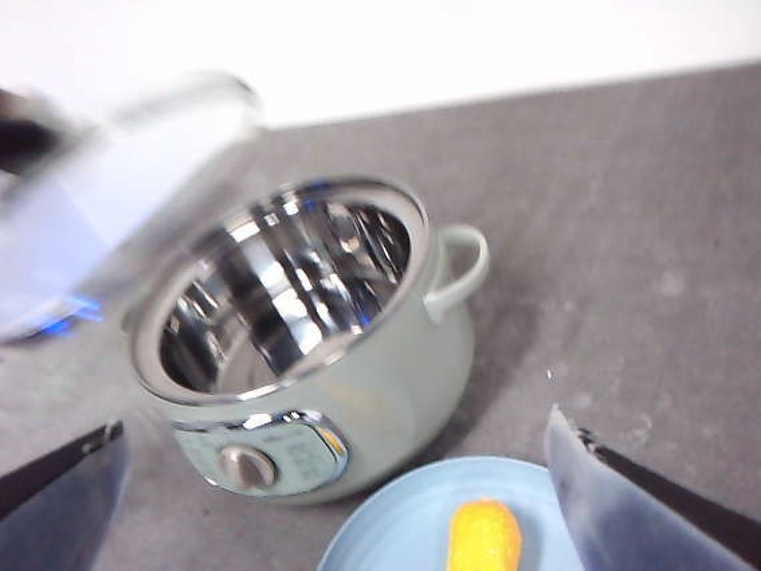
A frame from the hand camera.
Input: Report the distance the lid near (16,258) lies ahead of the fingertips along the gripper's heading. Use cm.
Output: ~17.4 cm
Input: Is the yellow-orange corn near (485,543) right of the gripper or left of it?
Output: right
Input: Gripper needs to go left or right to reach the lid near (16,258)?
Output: left
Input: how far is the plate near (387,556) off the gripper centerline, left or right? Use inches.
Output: right by 1.2 in
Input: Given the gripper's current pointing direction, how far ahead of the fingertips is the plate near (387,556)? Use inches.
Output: ~7.6 in
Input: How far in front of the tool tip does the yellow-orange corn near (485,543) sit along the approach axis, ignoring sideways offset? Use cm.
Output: ~15.4 cm
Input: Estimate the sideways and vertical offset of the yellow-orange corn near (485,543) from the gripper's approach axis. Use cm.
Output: right by 8.0 cm and down by 16.5 cm
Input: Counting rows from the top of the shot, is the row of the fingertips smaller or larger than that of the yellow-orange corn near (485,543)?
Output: smaller
